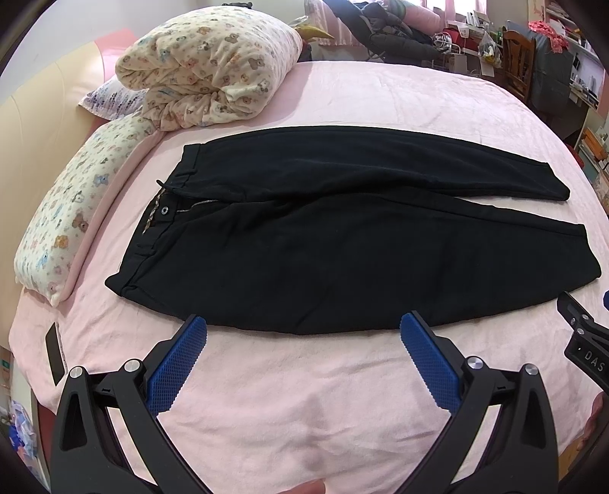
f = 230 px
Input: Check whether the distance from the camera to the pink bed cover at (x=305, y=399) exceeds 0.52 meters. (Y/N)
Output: N
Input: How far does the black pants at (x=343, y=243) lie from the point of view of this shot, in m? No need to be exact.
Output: around 0.31 meters
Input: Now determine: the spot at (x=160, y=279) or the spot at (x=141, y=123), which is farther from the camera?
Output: the spot at (x=141, y=123)
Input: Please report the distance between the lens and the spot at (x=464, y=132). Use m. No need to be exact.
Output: around 0.55 meters
